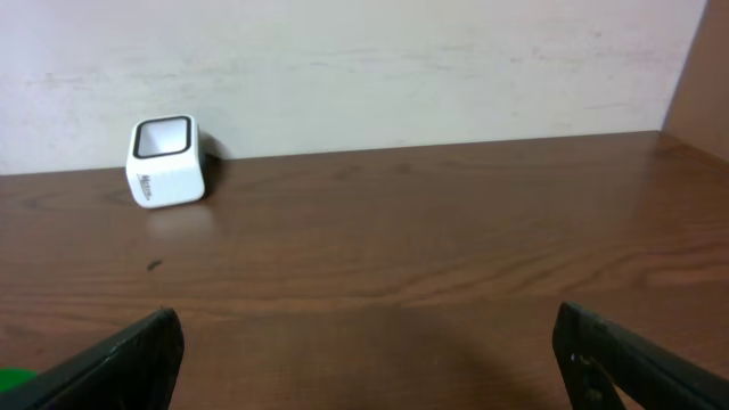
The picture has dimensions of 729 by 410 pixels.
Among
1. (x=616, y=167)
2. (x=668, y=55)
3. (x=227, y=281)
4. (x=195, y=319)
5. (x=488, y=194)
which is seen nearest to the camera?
(x=195, y=319)

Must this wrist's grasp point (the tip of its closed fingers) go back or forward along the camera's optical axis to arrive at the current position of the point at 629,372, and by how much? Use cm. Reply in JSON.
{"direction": "back", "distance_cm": 2.6}

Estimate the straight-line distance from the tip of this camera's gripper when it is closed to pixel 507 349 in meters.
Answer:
0.222

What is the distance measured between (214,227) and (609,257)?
0.421m

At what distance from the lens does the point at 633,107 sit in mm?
596

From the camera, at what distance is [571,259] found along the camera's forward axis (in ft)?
1.163

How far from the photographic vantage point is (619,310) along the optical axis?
29.9 centimetres

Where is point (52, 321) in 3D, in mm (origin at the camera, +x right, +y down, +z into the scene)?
(-271, 104, 322)

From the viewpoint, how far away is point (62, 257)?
15.77 inches

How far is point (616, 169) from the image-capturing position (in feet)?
1.672

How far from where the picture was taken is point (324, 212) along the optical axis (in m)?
0.451

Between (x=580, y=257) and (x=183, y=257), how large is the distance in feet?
1.316

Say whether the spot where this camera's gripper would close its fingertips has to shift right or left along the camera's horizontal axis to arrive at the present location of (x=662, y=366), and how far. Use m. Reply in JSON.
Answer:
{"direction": "right", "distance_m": 0.052}

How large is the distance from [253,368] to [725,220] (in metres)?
0.501

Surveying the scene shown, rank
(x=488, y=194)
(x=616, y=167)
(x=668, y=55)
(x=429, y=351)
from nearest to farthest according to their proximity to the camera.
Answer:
(x=429, y=351)
(x=488, y=194)
(x=616, y=167)
(x=668, y=55)

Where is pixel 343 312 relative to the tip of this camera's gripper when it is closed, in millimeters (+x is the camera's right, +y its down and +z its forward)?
(-15, 58, 219)

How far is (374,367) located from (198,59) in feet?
1.577

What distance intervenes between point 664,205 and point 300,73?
497mm

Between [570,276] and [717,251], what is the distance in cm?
15.6

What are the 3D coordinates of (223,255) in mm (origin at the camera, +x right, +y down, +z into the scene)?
(-145, 55, 389)

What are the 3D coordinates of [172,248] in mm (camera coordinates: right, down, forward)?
(-207, 50, 404)

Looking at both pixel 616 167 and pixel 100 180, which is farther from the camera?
pixel 100 180

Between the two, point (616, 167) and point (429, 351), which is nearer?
point (429, 351)

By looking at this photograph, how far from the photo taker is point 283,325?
305 millimetres

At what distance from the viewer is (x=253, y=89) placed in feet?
1.808

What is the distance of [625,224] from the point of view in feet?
1.303
